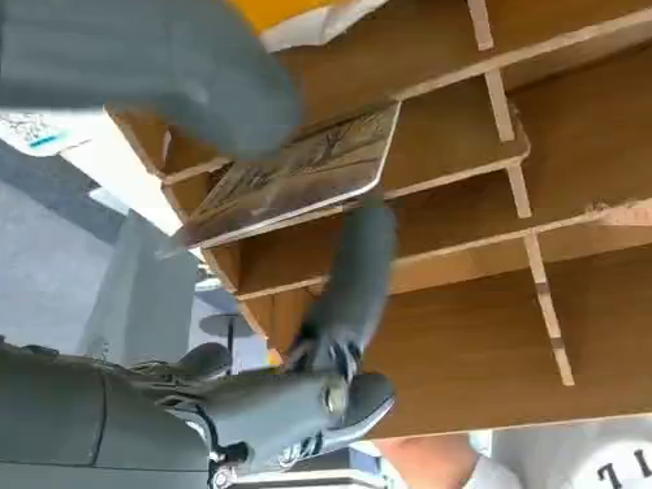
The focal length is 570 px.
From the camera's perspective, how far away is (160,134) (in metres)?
0.174

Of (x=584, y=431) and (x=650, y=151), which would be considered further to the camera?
(x=584, y=431)

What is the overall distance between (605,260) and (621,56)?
0.082 m

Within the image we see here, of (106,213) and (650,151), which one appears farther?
(106,213)

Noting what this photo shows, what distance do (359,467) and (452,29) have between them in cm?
516.0

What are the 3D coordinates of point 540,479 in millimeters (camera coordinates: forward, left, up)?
(737, -270, -299)

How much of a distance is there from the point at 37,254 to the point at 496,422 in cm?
193.7

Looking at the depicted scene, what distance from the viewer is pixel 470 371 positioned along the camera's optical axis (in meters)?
0.228

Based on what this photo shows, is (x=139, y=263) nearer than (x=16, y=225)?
Yes

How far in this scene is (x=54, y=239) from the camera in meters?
1.768

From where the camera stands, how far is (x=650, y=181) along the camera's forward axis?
159mm

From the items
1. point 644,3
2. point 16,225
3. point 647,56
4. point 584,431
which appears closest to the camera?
point 644,3

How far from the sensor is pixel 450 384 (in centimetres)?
22.8

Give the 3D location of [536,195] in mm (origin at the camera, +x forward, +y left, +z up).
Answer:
(170, -61, 14)

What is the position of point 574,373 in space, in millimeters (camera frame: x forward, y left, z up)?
(213, -90, -47)

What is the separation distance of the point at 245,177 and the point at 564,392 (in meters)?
0.142

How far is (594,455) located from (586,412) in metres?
0.588

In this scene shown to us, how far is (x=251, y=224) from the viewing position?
0.389 ft

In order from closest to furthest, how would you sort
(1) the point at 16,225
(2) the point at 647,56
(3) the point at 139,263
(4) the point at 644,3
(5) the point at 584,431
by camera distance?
(4) the point at 644,3 < (2) the point at 647,56 < (5) the point at 584,431 < (3) the point at 139,263 < (1) the point at 16,225

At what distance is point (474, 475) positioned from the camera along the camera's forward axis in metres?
0.701

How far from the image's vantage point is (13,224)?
1671 millimetres

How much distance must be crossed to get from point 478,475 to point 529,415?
21.63 inches

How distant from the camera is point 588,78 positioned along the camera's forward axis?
7.15 inches
